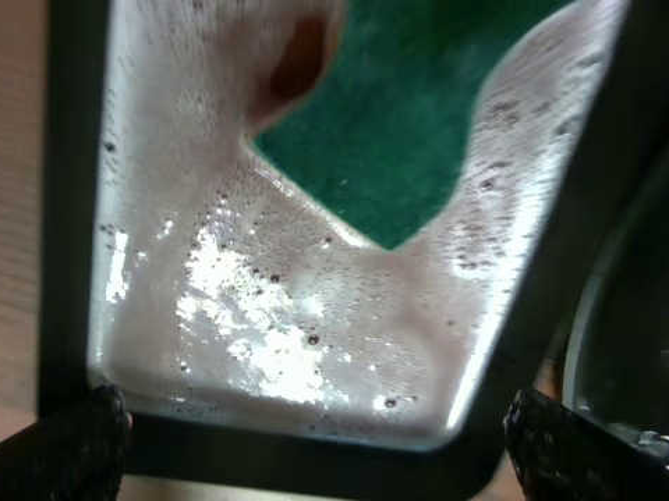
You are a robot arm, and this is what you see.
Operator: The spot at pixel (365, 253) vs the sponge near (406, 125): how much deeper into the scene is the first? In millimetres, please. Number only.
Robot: 37
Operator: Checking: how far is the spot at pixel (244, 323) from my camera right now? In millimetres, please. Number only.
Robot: 191
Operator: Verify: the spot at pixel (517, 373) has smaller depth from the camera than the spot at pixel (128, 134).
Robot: no
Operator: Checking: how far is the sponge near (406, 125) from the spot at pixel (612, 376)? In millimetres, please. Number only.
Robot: 174
